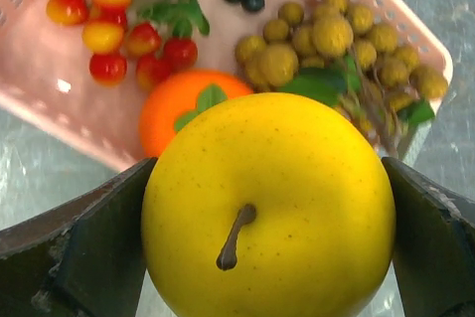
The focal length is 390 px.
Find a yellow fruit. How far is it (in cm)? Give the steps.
Position in the image: (279, 154)
Edges: (141, 221), (395, 221)
Size in the image = 395 - 141 = 254 px
Real size ≈ 7.2 cm
Distance from the camera = focal length × real size / size in the image = 390 × 7.2 / 254 = 11.1 cm
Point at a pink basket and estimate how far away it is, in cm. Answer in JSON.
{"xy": [25, 63], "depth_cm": 25.1}
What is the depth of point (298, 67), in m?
0.262
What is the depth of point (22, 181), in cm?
25.6
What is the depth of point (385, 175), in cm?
11.4
